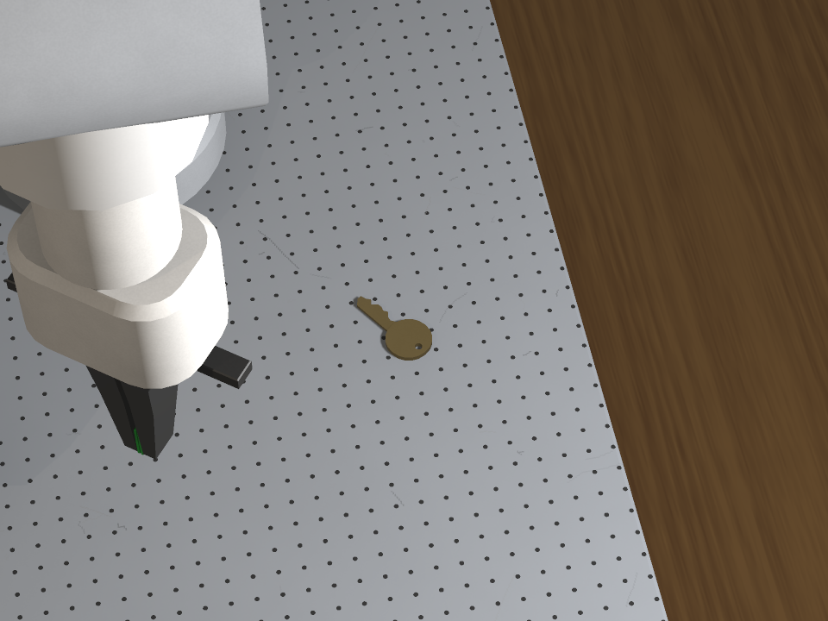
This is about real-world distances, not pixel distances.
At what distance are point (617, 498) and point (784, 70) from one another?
1307mm

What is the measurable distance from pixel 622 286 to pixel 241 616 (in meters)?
1.164

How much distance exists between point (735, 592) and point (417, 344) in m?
0.909

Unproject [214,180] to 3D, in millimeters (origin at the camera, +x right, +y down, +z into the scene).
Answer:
(-110, -72, 1342)

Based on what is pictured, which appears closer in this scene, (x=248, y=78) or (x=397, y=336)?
(x=248, y=78)

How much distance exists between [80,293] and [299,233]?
1.582ft

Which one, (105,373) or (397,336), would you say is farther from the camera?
(397,336)

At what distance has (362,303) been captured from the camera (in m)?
1.291

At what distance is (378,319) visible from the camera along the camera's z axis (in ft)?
4.214

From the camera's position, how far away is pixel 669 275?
230.9cm

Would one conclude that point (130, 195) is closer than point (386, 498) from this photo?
Yes

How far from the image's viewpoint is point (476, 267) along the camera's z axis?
4.286 ft

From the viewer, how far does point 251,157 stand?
1.352 m

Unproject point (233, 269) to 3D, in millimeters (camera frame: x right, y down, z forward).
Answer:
(-97, -22, 1307)

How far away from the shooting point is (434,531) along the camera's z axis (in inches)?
47.72

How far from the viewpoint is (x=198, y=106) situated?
0.735 meters

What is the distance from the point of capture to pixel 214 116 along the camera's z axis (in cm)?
132.5
